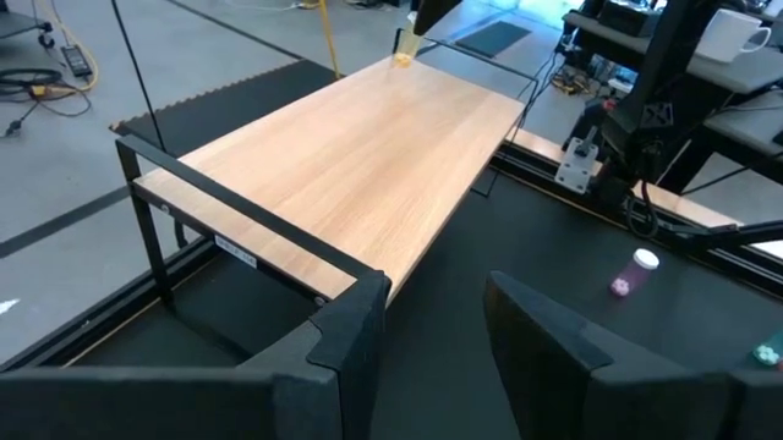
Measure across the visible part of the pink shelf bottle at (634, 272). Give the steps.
Real size: about 6.7 cm
Opposite edges: (618, 295), (651, 252)
Size in the image = sqrt((651 - 618)^2 + (295 - 252)^2) = 54 px
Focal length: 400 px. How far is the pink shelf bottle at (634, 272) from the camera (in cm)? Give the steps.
Depth = focal length * real size / size in the image = 400 * 6.7 / 54 = 49.6 cm
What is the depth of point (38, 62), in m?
2.197
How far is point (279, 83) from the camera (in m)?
2.596
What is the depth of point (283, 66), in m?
2.815
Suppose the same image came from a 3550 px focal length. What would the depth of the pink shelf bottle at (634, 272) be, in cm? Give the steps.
Depth = focal length * real size / size in the image = 3550 * 6.7 / 54 = 440.5 cm
